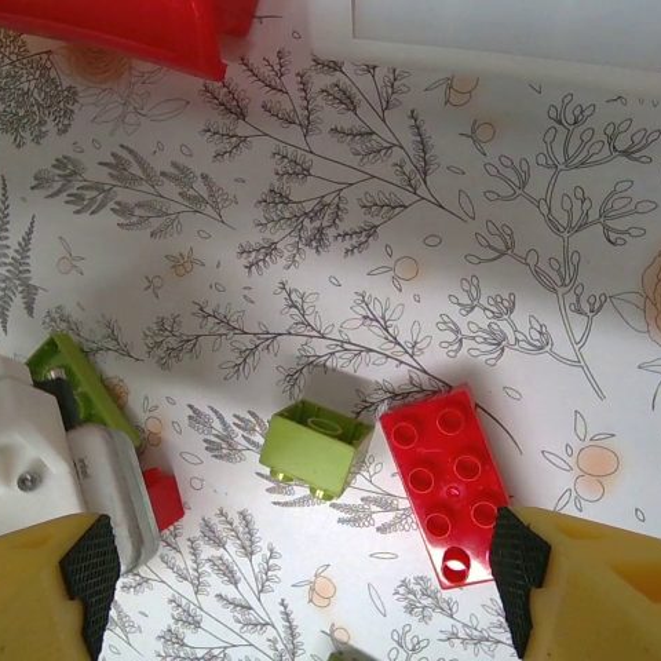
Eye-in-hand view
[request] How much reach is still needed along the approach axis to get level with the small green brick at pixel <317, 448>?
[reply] around 3.1 in
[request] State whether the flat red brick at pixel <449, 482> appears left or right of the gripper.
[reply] right
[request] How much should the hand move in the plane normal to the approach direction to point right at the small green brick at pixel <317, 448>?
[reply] right: 0.2 in, then down: 1.7 in
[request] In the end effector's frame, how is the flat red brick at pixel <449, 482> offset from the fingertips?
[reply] right: 2.0 in, then down: 2.0 in, then forward: 2.9 in
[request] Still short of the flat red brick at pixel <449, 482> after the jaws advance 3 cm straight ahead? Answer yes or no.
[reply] yes
